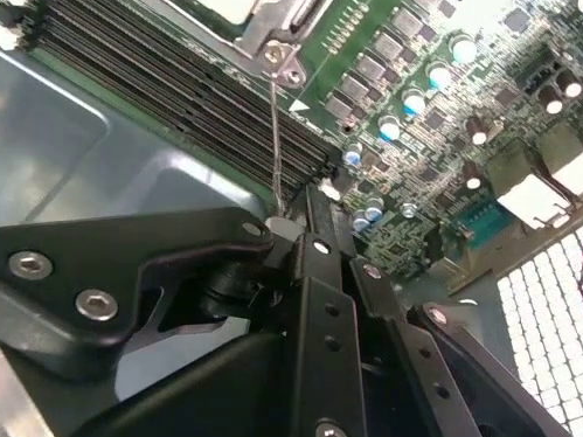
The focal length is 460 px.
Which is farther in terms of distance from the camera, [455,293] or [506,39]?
[455,293]

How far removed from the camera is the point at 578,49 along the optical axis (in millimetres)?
174

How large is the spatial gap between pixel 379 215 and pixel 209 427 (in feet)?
0.571

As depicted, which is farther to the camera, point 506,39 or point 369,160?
point 369,160

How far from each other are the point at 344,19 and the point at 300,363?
0.485 feet

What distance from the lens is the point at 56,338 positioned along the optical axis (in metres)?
0.063

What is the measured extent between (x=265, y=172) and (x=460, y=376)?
0.481 feet

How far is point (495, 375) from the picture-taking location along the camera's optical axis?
101 mm

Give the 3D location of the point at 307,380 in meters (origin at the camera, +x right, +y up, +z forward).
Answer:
(0.003, -0.025, 0.070)

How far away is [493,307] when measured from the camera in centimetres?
19.4

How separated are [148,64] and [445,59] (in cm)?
12.4

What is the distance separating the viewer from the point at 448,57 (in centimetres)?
18.3

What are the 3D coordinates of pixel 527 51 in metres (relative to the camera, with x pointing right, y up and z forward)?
(0.089, 0.063, 0.177)

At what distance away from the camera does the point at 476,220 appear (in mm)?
219

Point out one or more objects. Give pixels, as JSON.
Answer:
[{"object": "thin wire socket lever", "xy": [277, 134]}]

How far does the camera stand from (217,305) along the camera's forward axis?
107 millimetres

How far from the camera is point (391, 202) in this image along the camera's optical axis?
0.230m

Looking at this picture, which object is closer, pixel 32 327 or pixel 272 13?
pixel 32 327
